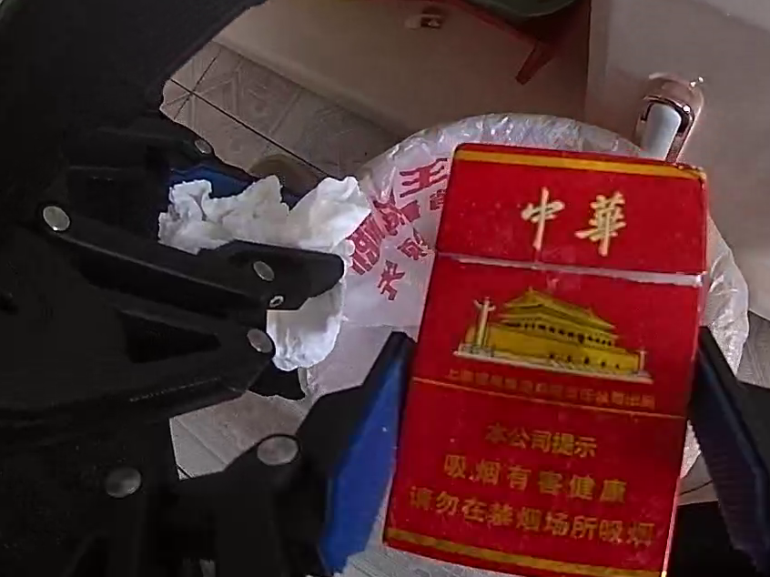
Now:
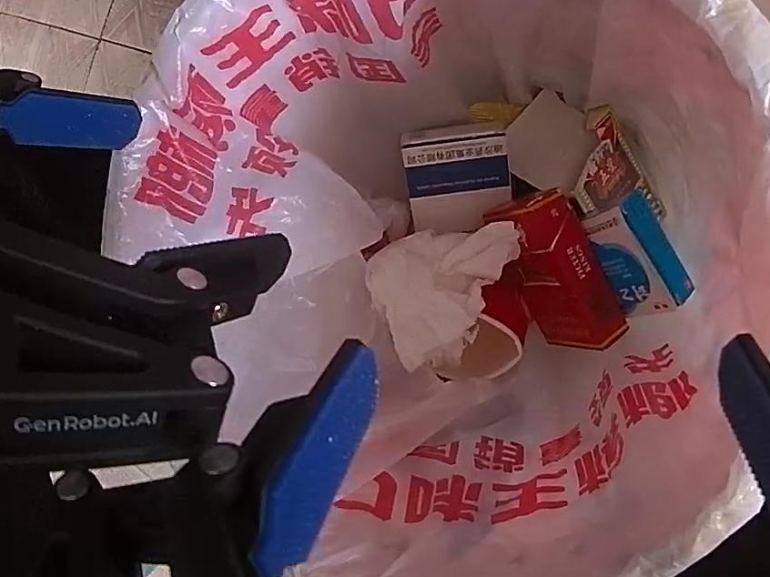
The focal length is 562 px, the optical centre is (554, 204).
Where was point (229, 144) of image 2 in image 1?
[398, 233]
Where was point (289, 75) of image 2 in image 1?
[431, 199]
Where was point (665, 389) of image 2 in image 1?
hidden
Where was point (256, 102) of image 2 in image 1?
[408, 209]
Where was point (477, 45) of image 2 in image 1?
hidden
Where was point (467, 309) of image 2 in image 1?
hidden
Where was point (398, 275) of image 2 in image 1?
hidden
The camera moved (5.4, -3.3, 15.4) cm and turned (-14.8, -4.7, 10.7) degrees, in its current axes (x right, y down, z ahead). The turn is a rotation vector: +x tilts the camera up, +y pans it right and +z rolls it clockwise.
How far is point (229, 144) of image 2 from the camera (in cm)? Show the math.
Match in image 1: (398, 233)
Lens distortion: too large to triangulate
Estimated depth ≈ 19.7 cm
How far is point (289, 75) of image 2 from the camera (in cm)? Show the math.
Match in image 1: (431, 199)
Lens distortion: too large to triangulate
Estimated depth ≈ 21.9 cm
